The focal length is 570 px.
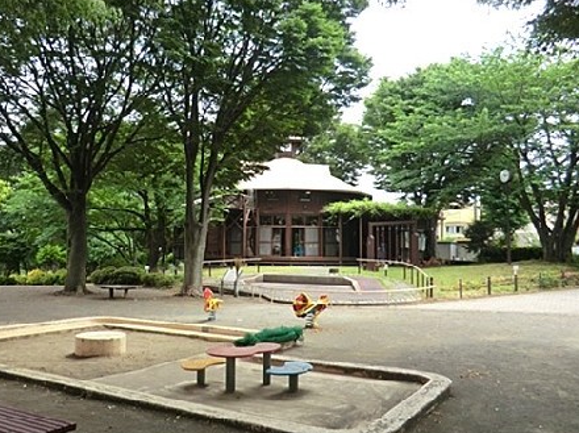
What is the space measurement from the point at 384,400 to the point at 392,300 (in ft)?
37.8

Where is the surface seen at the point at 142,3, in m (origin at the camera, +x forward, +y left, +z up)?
(14.73, 3.92, 5.70)

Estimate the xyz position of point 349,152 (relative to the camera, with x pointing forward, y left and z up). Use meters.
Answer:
(43.94, -4.58, 4.99)

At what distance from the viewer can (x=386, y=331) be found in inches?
450

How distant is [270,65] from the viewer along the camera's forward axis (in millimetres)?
16155

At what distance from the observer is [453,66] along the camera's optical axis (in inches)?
1182

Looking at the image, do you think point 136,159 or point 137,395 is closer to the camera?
point 137,395

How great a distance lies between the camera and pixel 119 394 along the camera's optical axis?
577 cm

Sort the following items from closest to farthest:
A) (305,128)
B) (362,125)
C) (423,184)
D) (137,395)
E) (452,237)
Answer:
(137,395), (305,128), (423,184), (362,125), (452,237)

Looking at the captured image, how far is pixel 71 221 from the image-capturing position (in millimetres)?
19524

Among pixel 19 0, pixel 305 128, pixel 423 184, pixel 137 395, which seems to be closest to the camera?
pixel 137 395

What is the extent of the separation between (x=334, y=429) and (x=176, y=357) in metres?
4.16

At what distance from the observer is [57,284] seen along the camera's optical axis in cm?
2405

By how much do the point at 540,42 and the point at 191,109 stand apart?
12130mm

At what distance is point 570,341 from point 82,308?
1125 centimetres

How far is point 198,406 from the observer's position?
5.42 metres

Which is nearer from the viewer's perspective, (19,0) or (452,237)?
(19,0)

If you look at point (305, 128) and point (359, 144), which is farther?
point (359, 144)

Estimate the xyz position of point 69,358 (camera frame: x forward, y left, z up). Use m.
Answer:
(8.42, 3.31, -2.13)

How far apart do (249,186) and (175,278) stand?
39.4 ft

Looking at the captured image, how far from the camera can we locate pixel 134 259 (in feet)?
95.5

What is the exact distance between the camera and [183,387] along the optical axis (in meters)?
6.76

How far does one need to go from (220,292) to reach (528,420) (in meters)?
14.4
